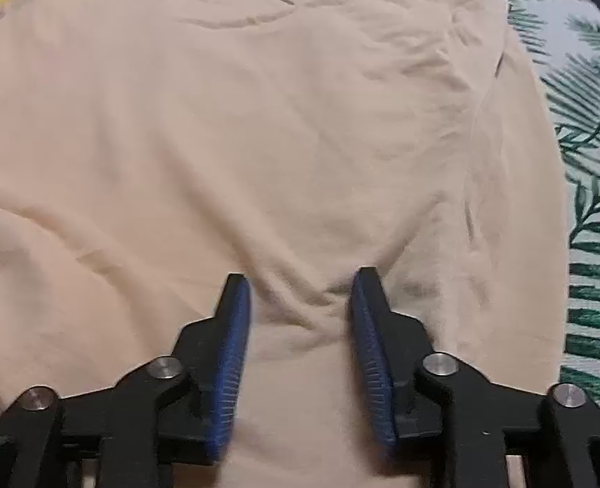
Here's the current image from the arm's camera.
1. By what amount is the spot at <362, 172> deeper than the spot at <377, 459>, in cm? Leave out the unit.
7.1
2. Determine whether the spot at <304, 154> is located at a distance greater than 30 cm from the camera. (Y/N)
N
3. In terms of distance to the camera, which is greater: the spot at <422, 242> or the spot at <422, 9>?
spot at <422, 9>
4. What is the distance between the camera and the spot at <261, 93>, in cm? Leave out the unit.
20.3
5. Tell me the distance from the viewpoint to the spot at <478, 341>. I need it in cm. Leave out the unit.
11.7
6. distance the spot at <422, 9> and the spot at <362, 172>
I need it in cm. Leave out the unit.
14.8
